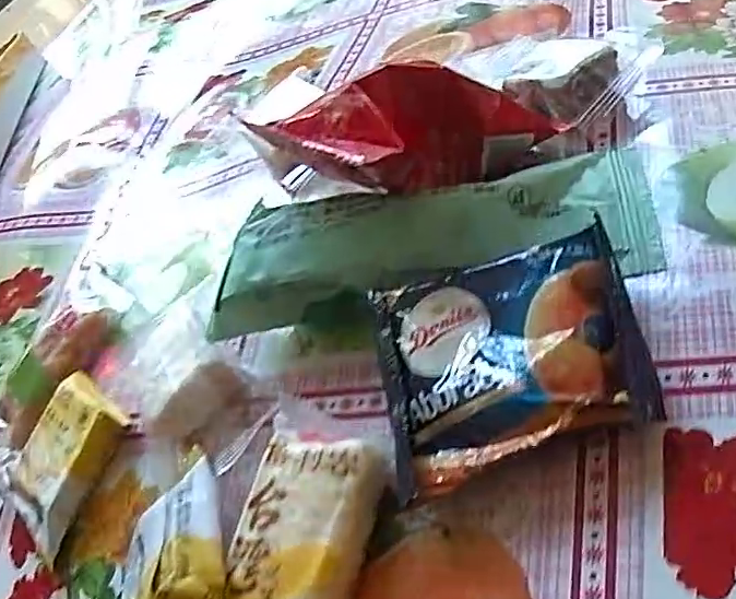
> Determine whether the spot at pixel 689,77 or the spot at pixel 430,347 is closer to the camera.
That's the spot at pixel 430,347.
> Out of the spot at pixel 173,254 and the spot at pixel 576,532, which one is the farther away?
The spot at pixel 173,254, it's more distant.
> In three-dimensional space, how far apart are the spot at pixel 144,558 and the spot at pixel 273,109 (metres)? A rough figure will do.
roughly 0.18 metres
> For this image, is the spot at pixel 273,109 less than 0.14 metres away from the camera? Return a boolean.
False
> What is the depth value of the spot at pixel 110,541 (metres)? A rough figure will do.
Approximately 0.20 metres.
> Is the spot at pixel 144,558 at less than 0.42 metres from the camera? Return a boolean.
True
